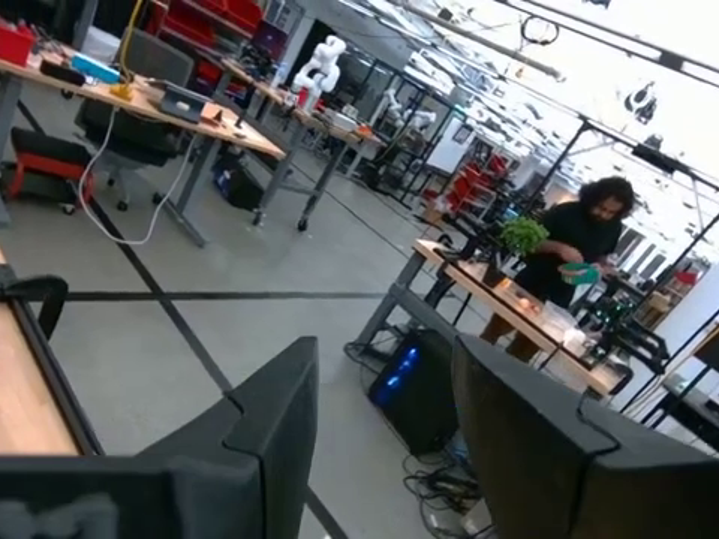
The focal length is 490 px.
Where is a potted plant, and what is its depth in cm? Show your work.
Position in the image: (523, 232)
Opposite edges: (485, 272), (535, 222)
Size in pixels = √((535 - 485)² + (272 - 222)²) = 71 px
Real size ≈ 38.3 cm
Distance = focal length × real size / size in pixels = 490 × 38.3 / 71 = 264.3 cm
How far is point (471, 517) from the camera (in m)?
2.056
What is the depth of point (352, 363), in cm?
296.9
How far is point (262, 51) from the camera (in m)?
4.561
